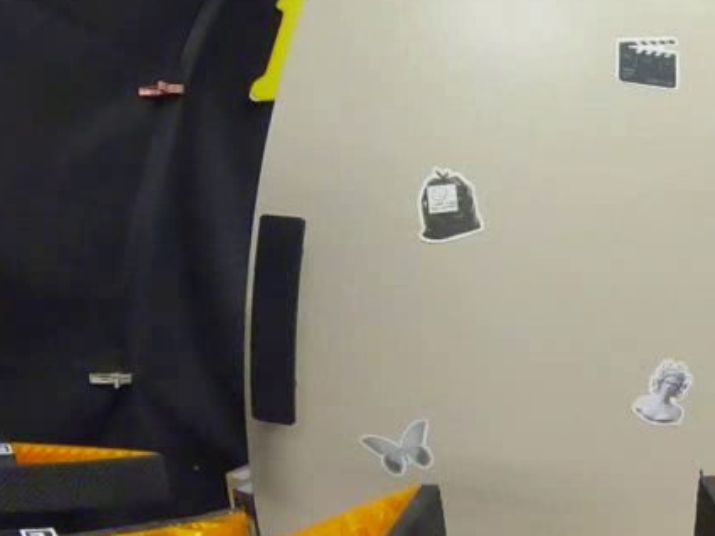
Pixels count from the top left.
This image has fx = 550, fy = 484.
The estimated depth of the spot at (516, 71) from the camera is 312 mm.
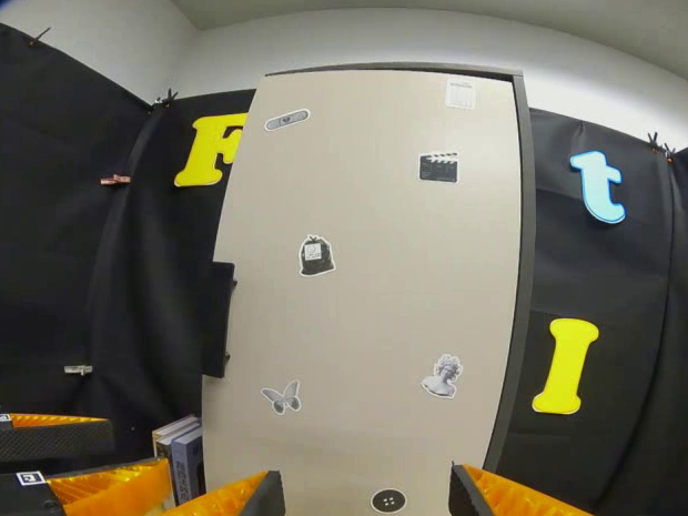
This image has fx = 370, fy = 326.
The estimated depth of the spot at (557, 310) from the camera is 755 mm.
